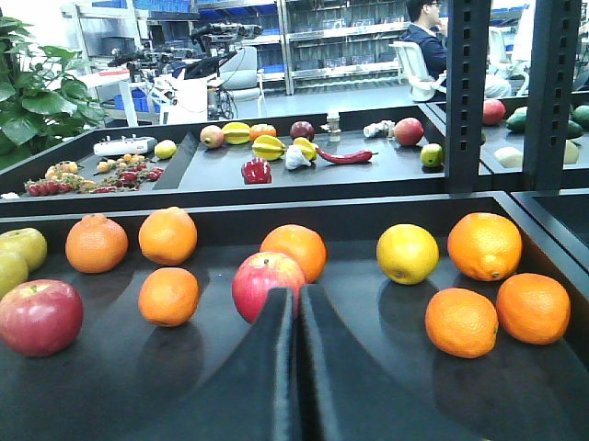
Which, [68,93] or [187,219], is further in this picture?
[68,93]

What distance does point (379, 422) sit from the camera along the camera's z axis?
0.062 m

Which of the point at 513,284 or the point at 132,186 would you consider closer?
the point at 513,284

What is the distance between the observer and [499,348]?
0.515 m

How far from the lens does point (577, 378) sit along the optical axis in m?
0.464

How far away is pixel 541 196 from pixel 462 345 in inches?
14.87

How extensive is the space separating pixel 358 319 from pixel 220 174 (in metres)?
0.743

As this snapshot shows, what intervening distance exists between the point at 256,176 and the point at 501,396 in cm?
71.6

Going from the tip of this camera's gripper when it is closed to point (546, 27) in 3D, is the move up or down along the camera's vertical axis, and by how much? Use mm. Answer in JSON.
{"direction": "up", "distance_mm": 296}

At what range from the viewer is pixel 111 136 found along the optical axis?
1.619m

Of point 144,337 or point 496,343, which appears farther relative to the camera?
point 144,337

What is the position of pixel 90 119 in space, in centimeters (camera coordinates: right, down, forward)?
(-108.9, -46.5, 247.1)

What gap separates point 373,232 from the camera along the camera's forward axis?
799 millimetres

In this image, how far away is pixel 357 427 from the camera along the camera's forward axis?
0.060 meters

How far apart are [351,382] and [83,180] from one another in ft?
4.251

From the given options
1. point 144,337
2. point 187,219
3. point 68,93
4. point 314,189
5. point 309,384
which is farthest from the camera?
point 68,93

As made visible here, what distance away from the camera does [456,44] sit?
0.712 m

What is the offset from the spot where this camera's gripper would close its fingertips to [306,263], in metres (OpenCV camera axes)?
(0.018, 0.050, 0.514)

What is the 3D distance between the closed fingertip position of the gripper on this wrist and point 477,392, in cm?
41.7

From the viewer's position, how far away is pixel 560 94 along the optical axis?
0.707 m

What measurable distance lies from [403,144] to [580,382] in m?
0.933

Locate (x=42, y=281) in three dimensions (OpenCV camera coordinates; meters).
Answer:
(-0.323, 0.098, 0.593)

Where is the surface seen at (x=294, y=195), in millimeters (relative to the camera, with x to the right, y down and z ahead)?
(4, -21, 896)

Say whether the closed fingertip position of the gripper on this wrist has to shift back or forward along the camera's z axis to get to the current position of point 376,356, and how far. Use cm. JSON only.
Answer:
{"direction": "forward", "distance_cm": 40.2}

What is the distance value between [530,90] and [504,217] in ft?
0.738

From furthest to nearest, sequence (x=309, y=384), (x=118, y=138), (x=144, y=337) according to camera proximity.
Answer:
(x=118, y=138) → (x=144, y=337) → (x=309, y=384)

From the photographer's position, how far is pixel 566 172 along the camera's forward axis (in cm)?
82.3
